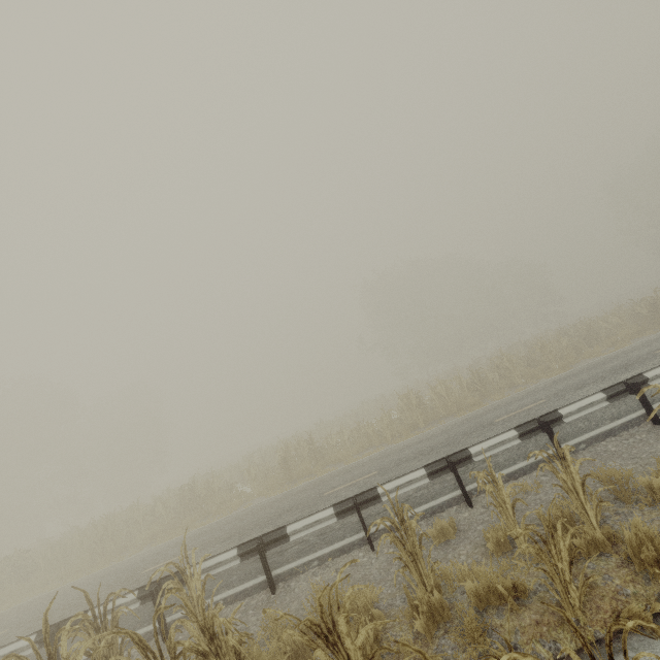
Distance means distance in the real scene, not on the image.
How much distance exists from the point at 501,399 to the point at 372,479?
25.0 feet

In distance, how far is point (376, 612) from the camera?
418cm

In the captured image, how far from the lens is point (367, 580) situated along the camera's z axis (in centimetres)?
531

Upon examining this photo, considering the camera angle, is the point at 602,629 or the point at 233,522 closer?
the point at 602,629

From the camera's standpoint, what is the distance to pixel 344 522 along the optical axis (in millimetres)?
7488

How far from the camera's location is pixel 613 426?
6887 millimetres

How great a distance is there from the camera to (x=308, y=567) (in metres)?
6.36

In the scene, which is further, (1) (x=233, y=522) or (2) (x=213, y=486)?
(2) (x=213, y=486)

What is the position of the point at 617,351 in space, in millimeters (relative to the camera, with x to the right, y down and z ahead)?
(12395, 912, 14242)

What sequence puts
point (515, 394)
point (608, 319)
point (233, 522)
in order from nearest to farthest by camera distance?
1. point (233, 522)
2. point (515, 394)
3. point (608, 319)

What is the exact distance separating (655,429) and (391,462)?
656 centimetres

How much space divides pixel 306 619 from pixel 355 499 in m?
4.09

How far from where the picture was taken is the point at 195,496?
659 inches

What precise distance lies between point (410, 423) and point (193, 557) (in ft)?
42.8

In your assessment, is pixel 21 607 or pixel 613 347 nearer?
pixel 21 607

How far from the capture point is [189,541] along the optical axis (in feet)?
37.0

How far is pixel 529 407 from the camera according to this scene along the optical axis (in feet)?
34.2

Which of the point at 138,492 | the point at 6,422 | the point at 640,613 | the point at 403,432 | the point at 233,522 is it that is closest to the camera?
the point at 640,613

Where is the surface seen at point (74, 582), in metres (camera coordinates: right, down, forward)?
(-9.87, 9.75, 12.76)
